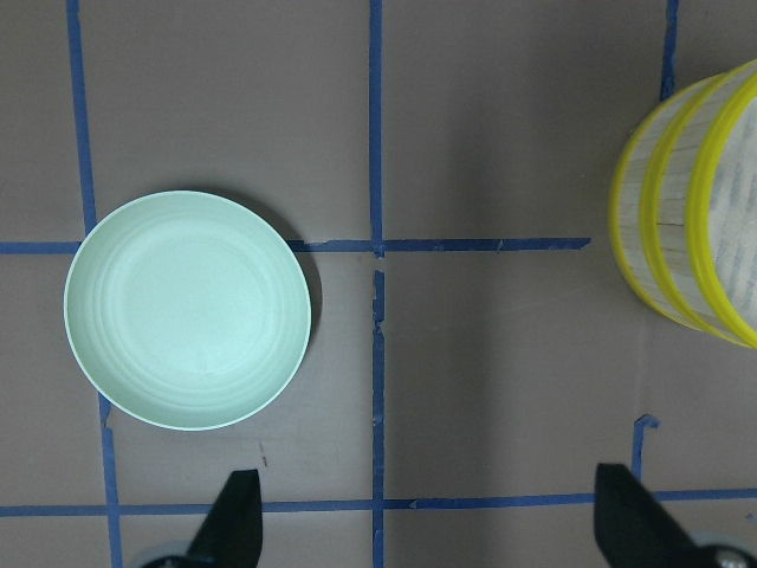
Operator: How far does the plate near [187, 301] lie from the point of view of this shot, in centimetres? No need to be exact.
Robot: 47
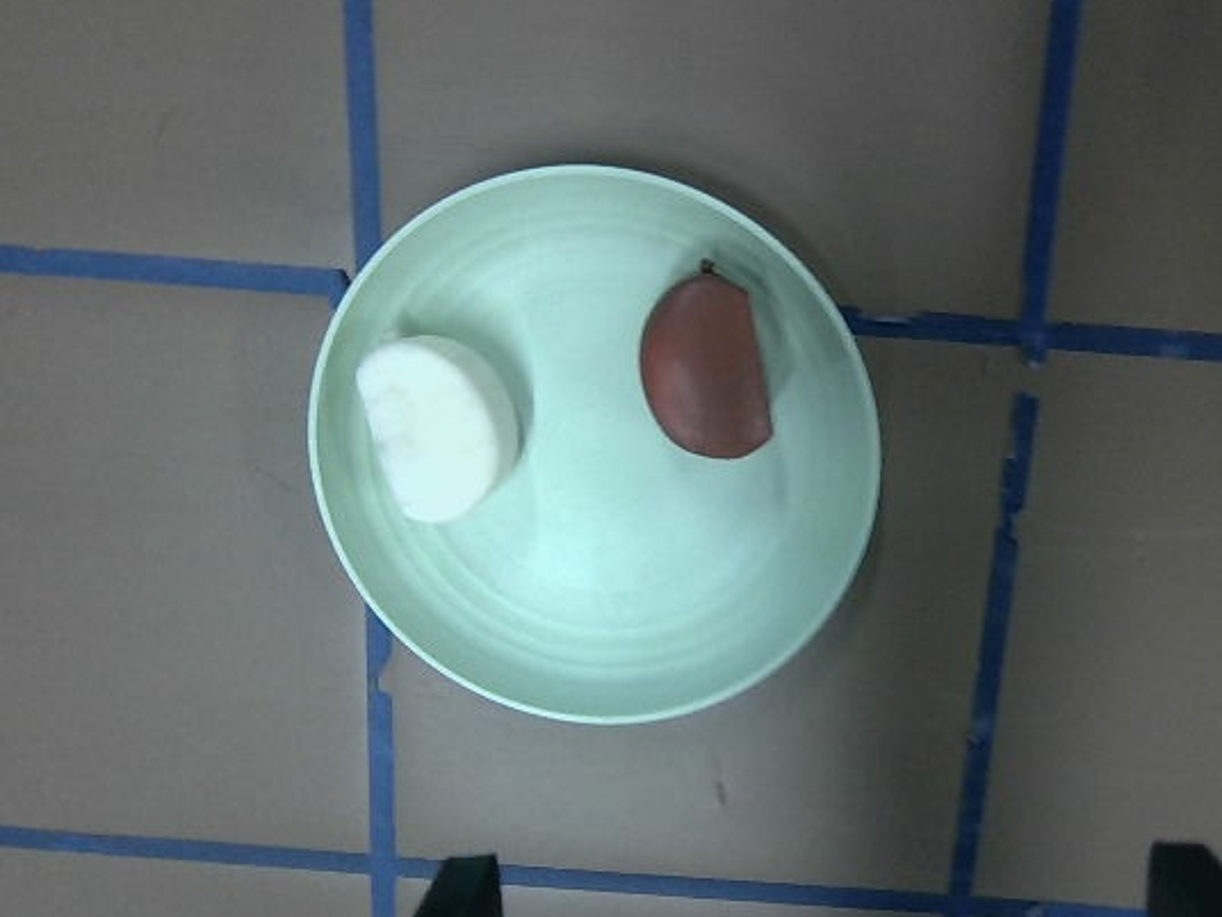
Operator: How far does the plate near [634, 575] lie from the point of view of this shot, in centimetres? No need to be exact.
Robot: 41
